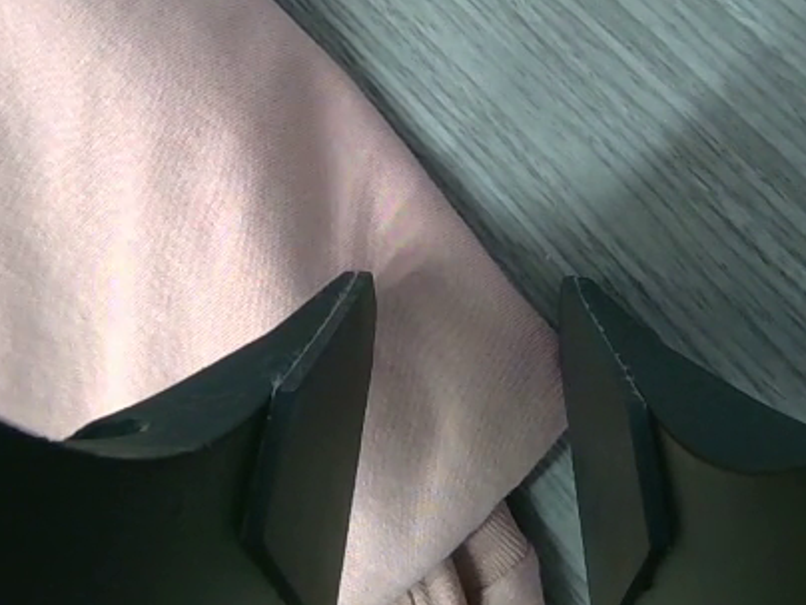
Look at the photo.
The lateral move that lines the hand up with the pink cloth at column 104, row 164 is 0.071 m left.
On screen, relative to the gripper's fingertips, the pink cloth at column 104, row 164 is higher.
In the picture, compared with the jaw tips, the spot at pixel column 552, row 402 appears lower.
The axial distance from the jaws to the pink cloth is 0.021 m.
